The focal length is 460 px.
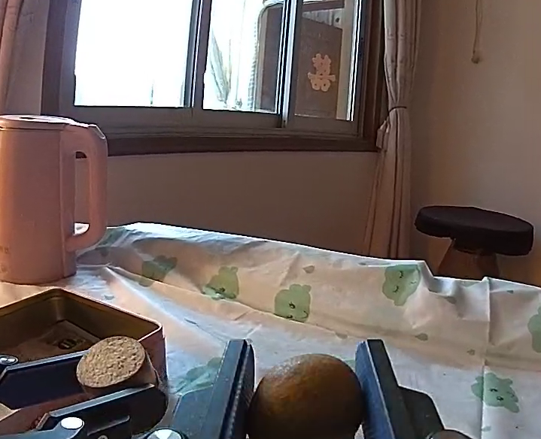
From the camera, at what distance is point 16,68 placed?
1042 mm

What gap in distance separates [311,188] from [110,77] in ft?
3.537

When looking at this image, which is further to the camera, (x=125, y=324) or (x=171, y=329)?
(x=171, y=329)

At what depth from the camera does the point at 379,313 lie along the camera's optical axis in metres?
0.482

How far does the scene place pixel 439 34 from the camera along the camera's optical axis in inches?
97.53

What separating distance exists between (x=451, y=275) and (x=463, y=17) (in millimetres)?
1506

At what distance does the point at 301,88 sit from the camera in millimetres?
2160

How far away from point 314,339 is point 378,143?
215.0 centimetres

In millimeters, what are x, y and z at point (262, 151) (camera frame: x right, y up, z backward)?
(-35, 280, -1893)

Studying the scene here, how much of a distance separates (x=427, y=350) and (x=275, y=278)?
195 millimetres

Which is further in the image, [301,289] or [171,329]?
[301,289]

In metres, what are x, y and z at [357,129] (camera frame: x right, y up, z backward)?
(0.469, 0.489, -2.443)

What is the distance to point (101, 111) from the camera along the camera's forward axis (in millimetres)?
1402

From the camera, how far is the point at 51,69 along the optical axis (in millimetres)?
1197

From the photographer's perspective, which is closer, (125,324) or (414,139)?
(125,324)

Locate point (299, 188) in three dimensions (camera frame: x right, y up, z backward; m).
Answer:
(0.133, 0.142, -2.098)

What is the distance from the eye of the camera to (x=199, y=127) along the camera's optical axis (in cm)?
170.3

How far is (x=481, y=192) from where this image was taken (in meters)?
2.418

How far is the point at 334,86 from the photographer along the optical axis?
2384mm

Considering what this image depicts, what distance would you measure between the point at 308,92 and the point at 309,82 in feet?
0.162

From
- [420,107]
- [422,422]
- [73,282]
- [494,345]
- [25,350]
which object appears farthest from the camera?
[420,107]

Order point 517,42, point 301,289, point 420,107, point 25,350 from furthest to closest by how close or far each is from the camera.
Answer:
point 420,107 > point 517,42 > point 301,289 > point 25,350

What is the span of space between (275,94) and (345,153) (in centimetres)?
50.4
